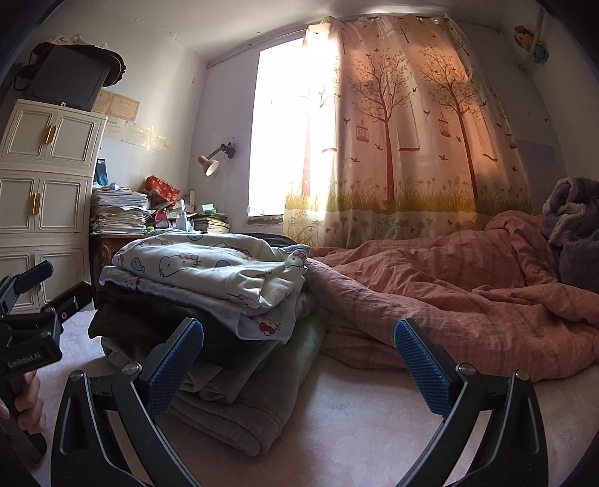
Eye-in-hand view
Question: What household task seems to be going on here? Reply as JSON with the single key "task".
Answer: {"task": "folding and stacking clothes on a bed"}

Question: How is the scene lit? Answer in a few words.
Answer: Backlit by bright window daylight

Question: how much behind the spot at pixel x=423, y=220 is the spot at pixel x=276, y=230
Answer: My estimate is 38.9 centimeters.

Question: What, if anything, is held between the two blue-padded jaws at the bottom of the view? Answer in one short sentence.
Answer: The jaws are open and hold nothing.

